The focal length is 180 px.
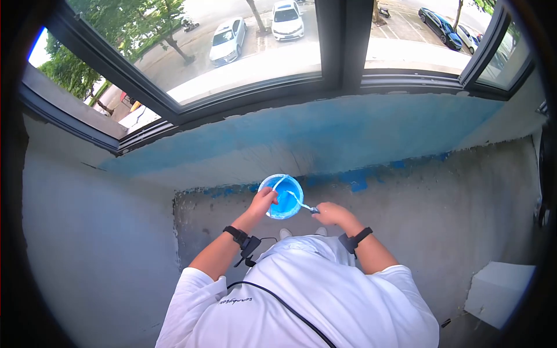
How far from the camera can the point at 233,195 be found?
1.648 m

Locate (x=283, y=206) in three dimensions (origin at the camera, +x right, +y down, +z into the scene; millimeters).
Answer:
(9, 174, 748)

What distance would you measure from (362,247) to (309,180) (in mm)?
1126

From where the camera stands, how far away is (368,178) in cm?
141.7

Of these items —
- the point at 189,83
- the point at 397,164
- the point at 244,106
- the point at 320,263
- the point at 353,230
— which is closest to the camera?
the point at 320,263

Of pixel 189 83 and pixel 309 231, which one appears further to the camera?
pixel 309 231

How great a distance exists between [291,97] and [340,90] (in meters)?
0.160

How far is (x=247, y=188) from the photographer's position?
161.7cm

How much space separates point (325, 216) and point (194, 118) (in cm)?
56.4

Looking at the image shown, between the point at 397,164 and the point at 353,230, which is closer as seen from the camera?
the point at 353,230

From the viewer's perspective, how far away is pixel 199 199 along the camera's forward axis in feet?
5.508

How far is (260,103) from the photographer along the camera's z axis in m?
0.565

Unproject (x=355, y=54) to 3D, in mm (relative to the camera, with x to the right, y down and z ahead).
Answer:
(186, -276, 357)

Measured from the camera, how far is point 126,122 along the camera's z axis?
81.0 cm

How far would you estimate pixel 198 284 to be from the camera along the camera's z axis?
288 millimetres

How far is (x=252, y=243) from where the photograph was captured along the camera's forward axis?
0.471 m

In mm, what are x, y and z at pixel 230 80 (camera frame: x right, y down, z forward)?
(-234, -393, 737)

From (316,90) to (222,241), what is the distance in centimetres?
50.8

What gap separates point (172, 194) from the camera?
163.4 cm

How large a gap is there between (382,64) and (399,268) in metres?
0.686

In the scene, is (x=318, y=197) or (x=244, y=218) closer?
(x=244, y=218)

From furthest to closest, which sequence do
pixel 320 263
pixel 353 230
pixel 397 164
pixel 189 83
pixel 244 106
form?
pixel 397 164 > pixel 189 83 > pixel 244 106 > pixel 353 230 > pixel 320 263

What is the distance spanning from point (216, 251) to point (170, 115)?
20.14 inches
